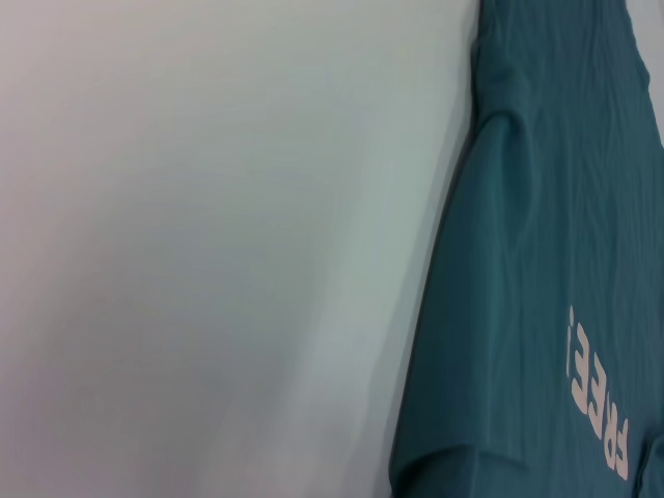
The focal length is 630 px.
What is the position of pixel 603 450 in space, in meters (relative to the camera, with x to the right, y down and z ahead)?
(0.189, 0.135, 0.435)

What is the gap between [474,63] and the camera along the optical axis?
31.1cm

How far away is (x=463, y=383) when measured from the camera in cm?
22.4

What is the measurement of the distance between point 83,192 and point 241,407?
64mm

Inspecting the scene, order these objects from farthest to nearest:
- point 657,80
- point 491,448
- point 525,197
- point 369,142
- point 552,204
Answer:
point 657,80, point 552,204, point 525,197, point 491,448, point 369,142

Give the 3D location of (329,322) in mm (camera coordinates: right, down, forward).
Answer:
(1, 21, 189)

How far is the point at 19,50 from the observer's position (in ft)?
0.38

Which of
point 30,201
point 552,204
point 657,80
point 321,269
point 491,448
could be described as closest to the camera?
point 30,201

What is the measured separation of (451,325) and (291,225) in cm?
9.0

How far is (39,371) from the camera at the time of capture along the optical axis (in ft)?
0.38

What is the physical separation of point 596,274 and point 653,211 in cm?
30.4

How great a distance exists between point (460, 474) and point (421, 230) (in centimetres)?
9.0

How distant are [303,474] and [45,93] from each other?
11.4 cm

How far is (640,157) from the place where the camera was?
683 mm

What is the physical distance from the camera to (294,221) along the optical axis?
180 millimetres

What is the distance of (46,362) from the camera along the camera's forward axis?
0.380 ft

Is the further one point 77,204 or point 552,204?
point 552,204

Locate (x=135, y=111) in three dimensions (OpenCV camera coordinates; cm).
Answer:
(-4.1, -3.1, 13.7)

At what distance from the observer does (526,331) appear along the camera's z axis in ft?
1.06

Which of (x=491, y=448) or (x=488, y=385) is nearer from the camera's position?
(x=488, y=385)

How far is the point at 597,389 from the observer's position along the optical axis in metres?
0.44

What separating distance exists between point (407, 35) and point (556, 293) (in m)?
0.20

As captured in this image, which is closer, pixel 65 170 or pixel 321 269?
pixel 65 170
